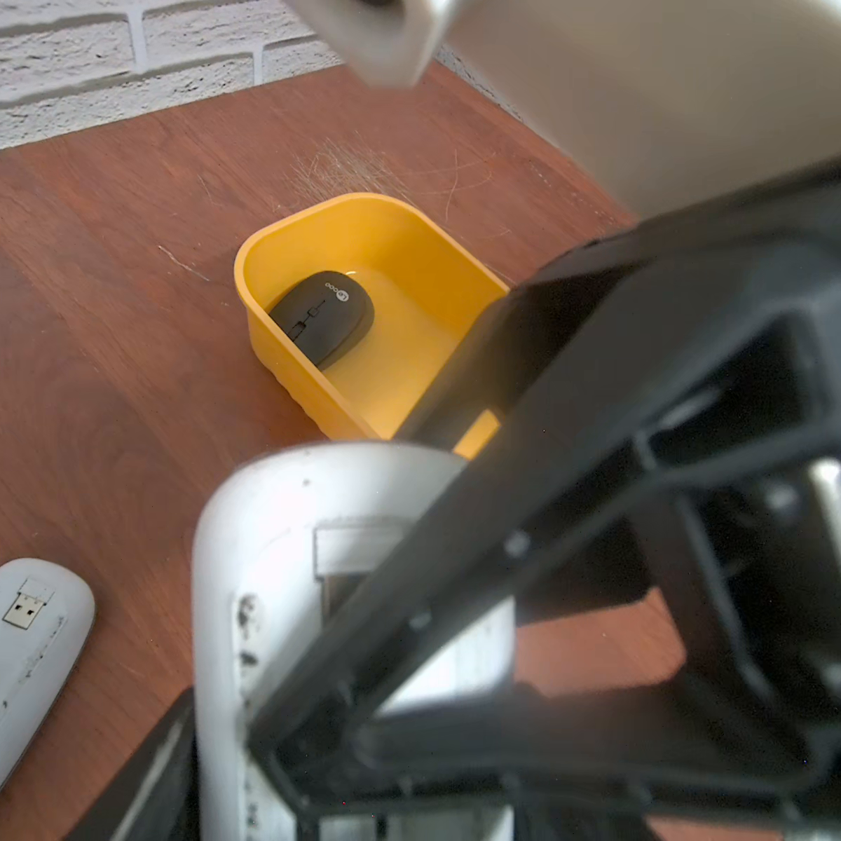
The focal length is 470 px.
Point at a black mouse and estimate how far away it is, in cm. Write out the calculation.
Pixel: (322, 313)
Edges: (298, 283), (354, 344)
Apparent span = sqrt((354 - 298)^2 + (344 - 283)^2) = 83 px
Physical span: about 6.0 cm
Depth = focal length * physical span / apparent span = 470 * 6.0 / 83 = 34.0 cm
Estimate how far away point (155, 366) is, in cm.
33.0
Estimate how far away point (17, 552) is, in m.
0.256
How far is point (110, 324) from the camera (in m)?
0.341
